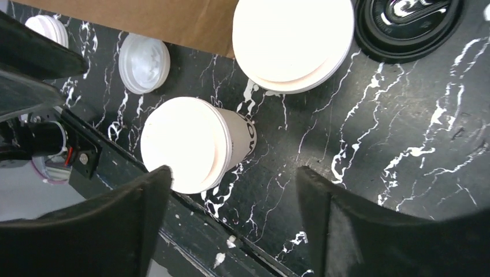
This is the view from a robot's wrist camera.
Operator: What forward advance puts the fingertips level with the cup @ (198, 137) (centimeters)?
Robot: 5.6
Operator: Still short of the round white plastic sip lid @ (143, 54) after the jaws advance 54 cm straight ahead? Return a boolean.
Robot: False
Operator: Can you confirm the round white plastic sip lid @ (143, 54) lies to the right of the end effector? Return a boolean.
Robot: False
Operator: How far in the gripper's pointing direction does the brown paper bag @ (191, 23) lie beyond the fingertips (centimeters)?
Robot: 14.6
